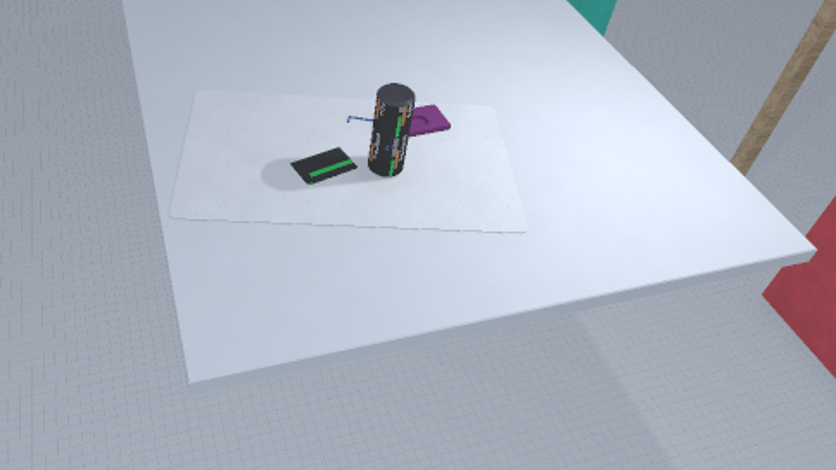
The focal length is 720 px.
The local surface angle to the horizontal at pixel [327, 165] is 0 degrees.
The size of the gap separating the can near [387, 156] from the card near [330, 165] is 1.5cm.
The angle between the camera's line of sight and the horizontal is 45 degrees.
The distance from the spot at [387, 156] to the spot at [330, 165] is 9.2cm.
